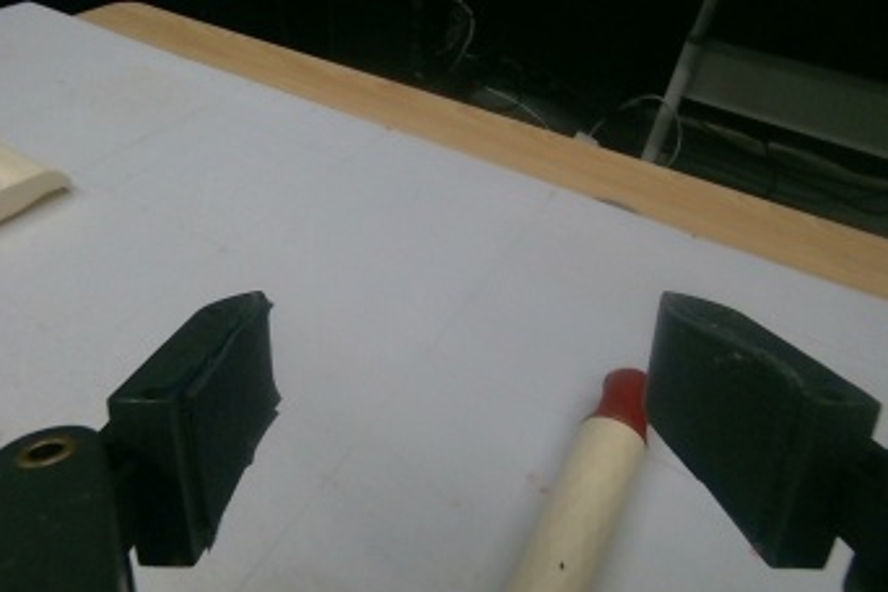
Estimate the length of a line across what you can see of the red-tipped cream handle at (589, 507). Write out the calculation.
Physical size ≈ 2.3 cm
Edge pixels: (553, 490), (618, 521)
Size in the image = √((618 - 553)² + (521 - 490)²) = 72 px
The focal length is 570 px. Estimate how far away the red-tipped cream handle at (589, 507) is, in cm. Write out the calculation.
Distance from the camera = focal length × physical size / size in the image = 570 × 2.3 / 72 = 18.2 cm
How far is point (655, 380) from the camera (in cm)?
9.7
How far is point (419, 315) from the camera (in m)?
0.256
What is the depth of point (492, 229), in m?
0.303
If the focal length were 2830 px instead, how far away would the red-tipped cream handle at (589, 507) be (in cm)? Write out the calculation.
Distance from the camera = focal length × physical size / size in the image = 2830 × 2.3 / 72 = 90.4 cm
